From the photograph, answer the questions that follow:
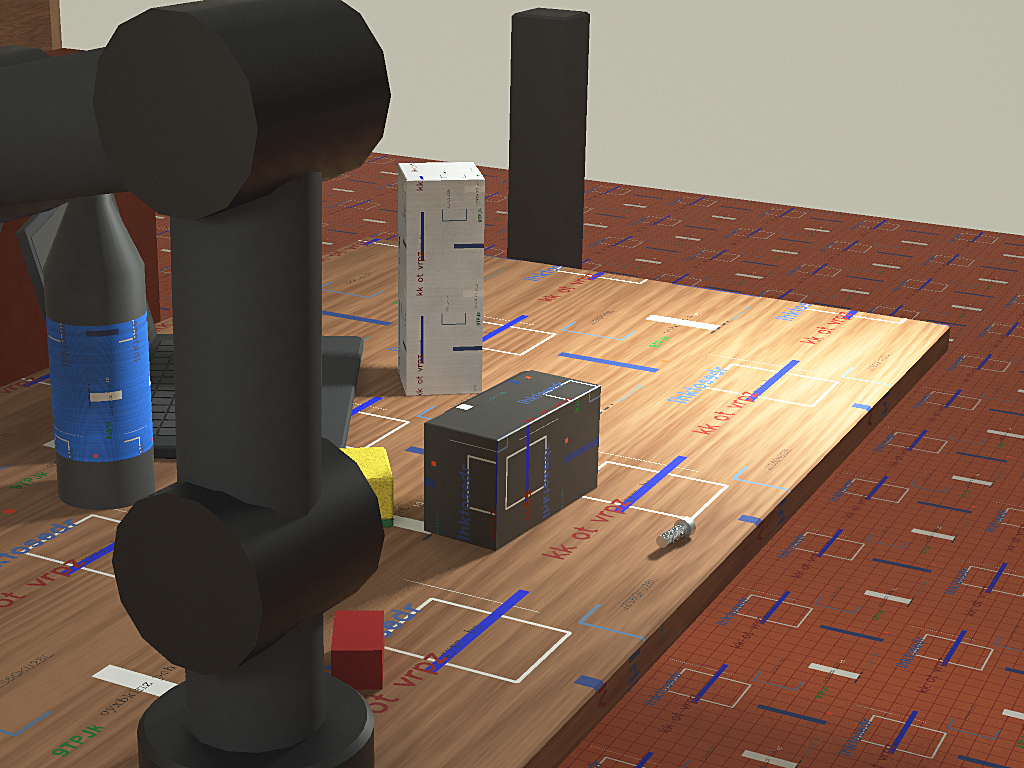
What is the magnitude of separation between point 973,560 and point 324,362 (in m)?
1.907

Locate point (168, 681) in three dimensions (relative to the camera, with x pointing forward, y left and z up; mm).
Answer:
(1147, 219, -189)

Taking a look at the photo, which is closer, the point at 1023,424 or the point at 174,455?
the point at 174,455

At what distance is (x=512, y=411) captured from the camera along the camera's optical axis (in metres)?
1.374

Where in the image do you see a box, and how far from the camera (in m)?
(440, 277), 1.636 m

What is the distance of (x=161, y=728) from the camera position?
1.023 metres

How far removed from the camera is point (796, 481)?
4.884 ft

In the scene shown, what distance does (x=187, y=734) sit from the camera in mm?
1017

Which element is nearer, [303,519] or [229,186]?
[229,186]

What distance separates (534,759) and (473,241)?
66.0 cm

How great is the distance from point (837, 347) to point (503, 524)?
610 millimetres

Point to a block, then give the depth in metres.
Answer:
(358,648), 1.135 metres

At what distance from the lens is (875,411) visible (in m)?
1.684

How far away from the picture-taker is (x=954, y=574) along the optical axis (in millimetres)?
3233

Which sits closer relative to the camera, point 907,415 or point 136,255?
point 136,255

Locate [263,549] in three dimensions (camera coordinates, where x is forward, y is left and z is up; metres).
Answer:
(0.938, 0.129, -0.086)

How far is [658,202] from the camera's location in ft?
19.466

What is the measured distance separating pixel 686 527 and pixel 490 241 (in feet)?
13.395

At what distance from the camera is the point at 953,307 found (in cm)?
483.9
